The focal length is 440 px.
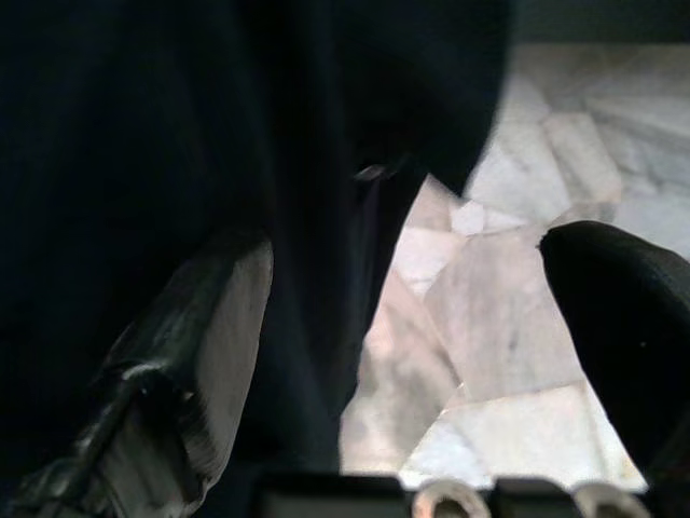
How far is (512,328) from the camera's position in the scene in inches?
32.12

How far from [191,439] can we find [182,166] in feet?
0.165

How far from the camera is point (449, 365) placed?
773 millimetres

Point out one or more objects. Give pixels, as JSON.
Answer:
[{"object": "black garment", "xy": [216, 130]}]

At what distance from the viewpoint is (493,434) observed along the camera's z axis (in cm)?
70.6

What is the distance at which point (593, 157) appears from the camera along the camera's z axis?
106.3cm

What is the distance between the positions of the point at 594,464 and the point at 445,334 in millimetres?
305

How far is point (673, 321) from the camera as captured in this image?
0.061m

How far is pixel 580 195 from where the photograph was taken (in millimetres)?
990

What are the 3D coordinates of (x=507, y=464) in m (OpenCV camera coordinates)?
(0.255, 0.337, 0.680)

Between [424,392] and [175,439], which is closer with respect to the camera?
[175,439]

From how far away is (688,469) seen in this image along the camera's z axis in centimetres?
6.1

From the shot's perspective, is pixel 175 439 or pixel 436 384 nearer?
pixel 175 439

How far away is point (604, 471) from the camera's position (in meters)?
0.679

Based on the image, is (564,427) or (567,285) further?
(564,427)

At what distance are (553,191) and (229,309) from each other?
1.066m

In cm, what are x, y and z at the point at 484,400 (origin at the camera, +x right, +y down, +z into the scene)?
(23.7, 25.6, 73.8)

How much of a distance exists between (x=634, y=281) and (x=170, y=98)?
0.086 m
